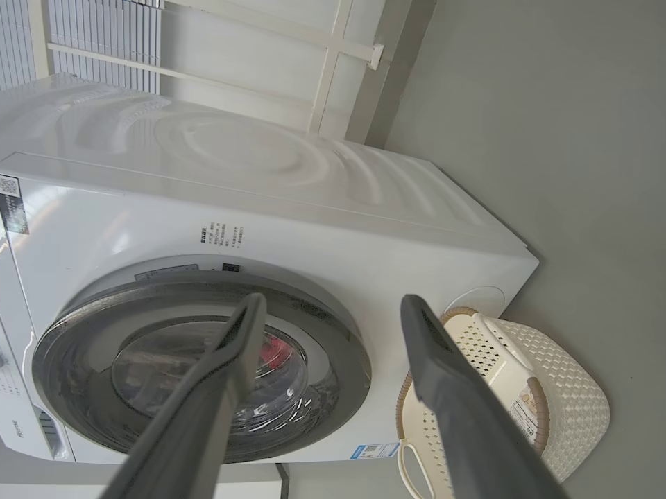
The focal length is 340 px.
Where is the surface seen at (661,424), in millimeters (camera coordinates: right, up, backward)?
(361, -193, -368)

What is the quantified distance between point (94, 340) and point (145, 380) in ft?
0.545

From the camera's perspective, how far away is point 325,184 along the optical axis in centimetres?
53.3

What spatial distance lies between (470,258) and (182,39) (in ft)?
3.474

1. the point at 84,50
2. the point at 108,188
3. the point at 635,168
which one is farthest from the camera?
the point at 84,50

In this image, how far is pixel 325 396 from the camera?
56.6 centimetres

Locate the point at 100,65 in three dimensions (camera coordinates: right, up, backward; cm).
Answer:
(-70.3, 55.8, -98.4)

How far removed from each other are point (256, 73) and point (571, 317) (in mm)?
1082

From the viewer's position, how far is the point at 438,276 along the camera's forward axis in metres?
0.503

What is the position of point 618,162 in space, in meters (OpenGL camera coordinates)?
(0.372, 0.113, -0.444)

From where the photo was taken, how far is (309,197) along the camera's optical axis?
472 millimetres

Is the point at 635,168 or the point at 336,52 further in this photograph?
the point at 336,52

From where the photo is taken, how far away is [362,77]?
3.805ft

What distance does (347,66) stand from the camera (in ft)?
3.702

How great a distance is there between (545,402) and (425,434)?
0.890 ft

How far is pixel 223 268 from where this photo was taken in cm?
43.1

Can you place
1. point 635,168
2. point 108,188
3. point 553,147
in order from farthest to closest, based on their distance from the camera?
point 553,147, point 635,168, point 108,188

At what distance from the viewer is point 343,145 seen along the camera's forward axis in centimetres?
75.6

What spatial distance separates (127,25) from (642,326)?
132.5 cm

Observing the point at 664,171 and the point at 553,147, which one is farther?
the point at 553,147

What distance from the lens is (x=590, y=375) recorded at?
1.473ft

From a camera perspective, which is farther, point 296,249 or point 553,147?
point 553,147

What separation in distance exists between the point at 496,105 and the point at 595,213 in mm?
317
